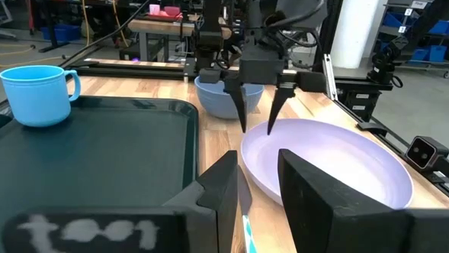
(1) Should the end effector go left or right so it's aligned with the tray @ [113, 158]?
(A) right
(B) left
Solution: B
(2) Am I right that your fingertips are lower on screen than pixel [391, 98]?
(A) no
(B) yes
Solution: B
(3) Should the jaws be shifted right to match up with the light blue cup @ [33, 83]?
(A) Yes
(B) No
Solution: B
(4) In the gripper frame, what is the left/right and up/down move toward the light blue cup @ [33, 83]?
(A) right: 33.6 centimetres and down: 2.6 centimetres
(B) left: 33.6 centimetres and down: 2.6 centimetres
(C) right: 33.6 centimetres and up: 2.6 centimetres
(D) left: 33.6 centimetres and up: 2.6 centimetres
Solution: B
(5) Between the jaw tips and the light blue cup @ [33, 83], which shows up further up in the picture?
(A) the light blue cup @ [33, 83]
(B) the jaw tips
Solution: A
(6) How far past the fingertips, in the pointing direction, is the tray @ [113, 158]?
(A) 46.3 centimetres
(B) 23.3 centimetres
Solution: B
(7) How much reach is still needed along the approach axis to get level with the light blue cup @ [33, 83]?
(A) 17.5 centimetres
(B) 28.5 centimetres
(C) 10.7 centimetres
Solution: B
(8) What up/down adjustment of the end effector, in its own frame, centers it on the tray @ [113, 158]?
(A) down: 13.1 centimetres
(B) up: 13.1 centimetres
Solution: A
